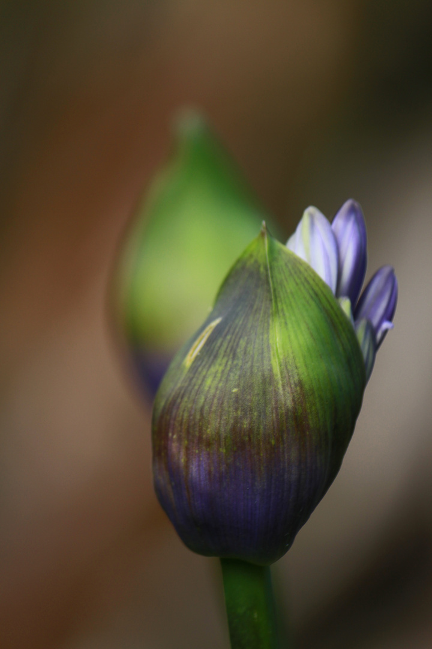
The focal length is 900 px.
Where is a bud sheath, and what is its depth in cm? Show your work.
Pixel: (257, 410)
Endpoints: (220, 556), (298, 257)
Apparent size = sqrt((298 - 220)**2 + (556 - 257)**2) = 309 px
Actual size ~ 4.1 cm
Depth = focal length * actual size / apparent size = 900 * 4.1 / 309 = 11.9 cm
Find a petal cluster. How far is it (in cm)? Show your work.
Pixel: (348, 272)
Endpoints: (313, 207), (382, 341)
Apparent size = sqrt((382 - 313)**2 + (341 - 207)**2) = 151 px
Actual size ~ 2.3 cm
Depth = focal length * actual size / apparent size = 900 * 2.3 / 151 = 13.7 cm
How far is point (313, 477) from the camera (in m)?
0.119
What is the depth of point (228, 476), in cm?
11.9
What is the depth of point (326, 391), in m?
0.118
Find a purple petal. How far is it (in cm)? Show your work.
Pixel: (351, 249)
Endpoints: (350, 200), (352, 303)
Apparent size = sqrt((352 - 350)**2 + (303 - 200)**2) = 103 px
Actual size ~ 1.6 cm
Depth = focal length * actual size / apparent size = 900 * 1.6 / 103 = 14.0 cm
